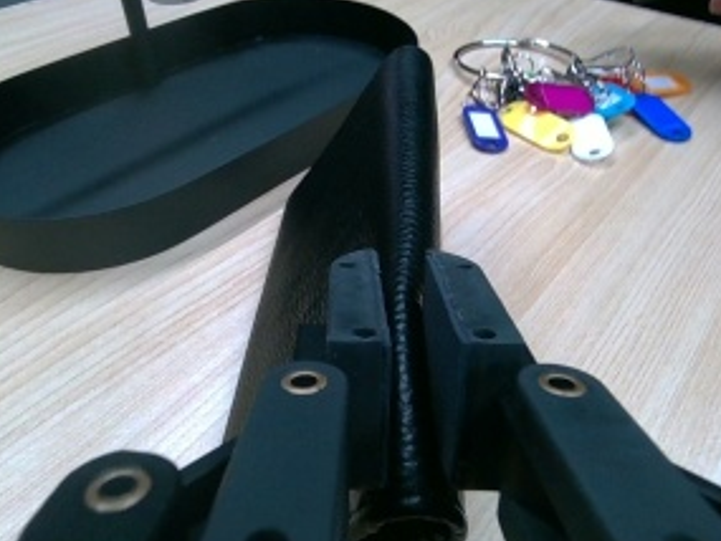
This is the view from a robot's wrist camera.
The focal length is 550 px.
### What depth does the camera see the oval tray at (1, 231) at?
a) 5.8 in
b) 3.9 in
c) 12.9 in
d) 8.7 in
d

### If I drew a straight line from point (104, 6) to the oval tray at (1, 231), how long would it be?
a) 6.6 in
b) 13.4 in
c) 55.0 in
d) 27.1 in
b

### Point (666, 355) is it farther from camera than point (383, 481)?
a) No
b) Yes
b

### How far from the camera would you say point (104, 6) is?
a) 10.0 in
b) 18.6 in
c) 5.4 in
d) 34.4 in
b

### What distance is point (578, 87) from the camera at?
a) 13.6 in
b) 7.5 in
a

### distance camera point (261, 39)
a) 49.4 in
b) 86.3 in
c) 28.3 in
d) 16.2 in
d

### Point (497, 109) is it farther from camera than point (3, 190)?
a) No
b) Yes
b

